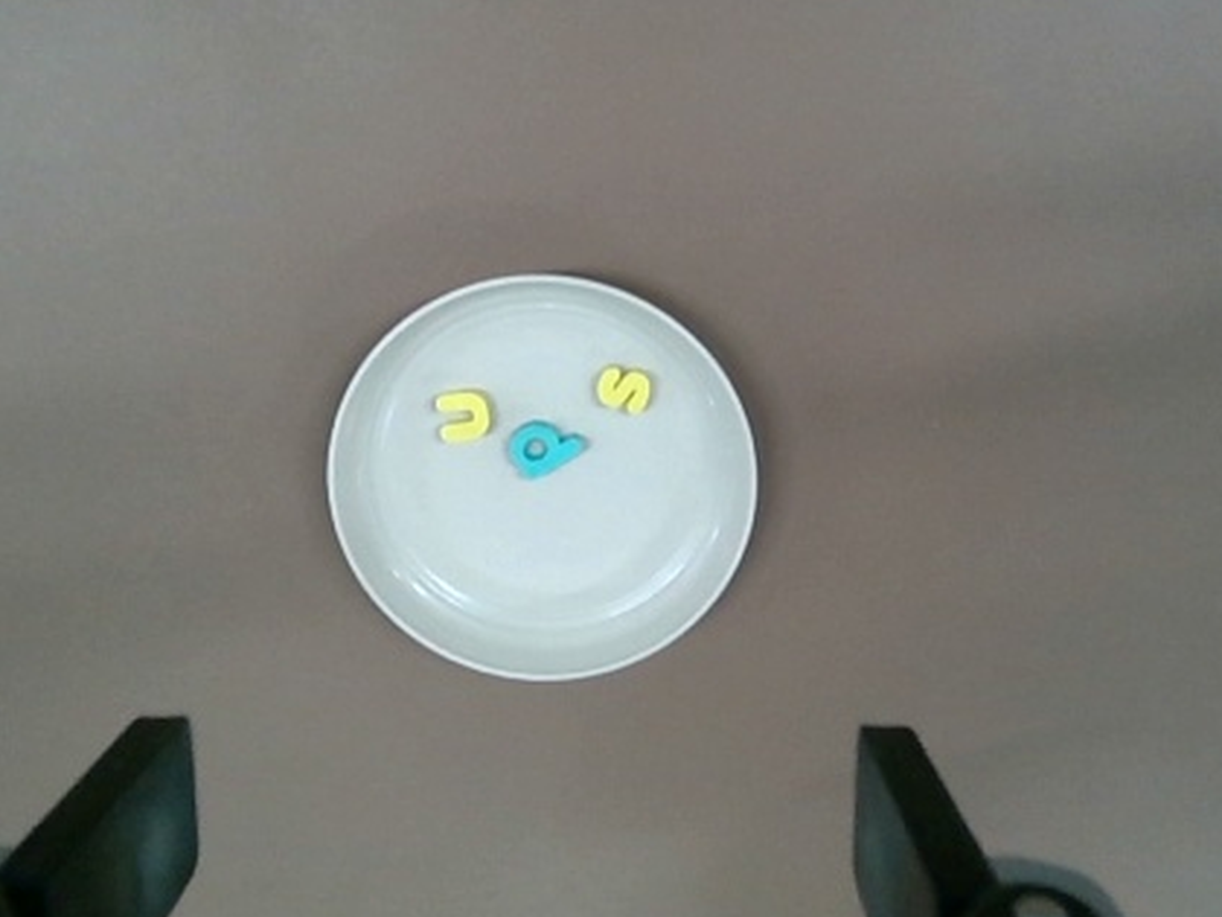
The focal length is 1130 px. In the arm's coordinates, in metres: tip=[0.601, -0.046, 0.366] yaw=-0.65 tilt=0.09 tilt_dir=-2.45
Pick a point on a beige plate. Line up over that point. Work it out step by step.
Beige plate: at (513, 592)
Spot straight below the gripper: (593, 311)
Error right in the picture ~ -0.042 m
Error up in the picture ~ -0.141 m
Picture right, in the arm's axes = (cos(yaw), sin(yaw)) = (cos(-0.65), sin(-0.65)) = (0.796, -0.605)
Picture up, in the arm's axes = (-sin(yaw), cos(yaw)) = (0.605, 0.796)
Move = error right * picture right + error up * picture up = -0.042 * (0.796, -0.605) + (-0.141) * (0.605, 0.796) = (-0.119, -0.087) m
New position = tip + move = (0.601, -0.046) + (-0.119, -0.087) = (0.482, -0.133) m
Distance to move = sqrt((-0.119)**2 + (-0.087)**2) = 0.147 m
Lined up before the move (within 0.02 m)? 0.147 >= 0.02, so no
